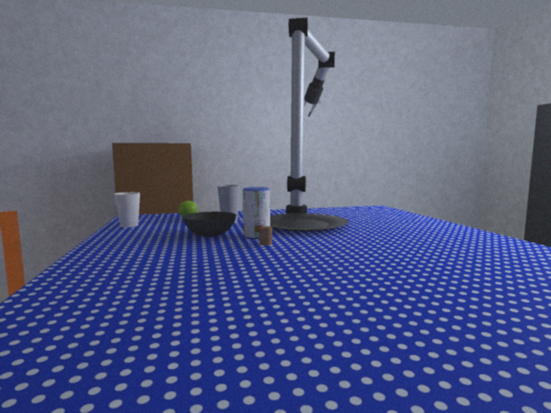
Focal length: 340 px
<question>Which of these two is further from the camera: the bowl near (209, 226), the cup near (229, 198)?</question>
<answer>The cup</answer>
<question>Please estimate how far the cup near (229, 198) lies from the bowl near (209, 226).</question>
<answer>20.8 centimetres</answer>
<question>distance camera the can near (255, 210)</question>
<answer>81.5 centimetres</answer>
<question>If I'm looking through this camera, how far away is point (81, 321)?</question>
<answer>41.5 centimetres</answer>
<question>Is the gap between the camera and point (483, 303) smaller than 99 centimetres?</question>
<answer>Yep</answer>
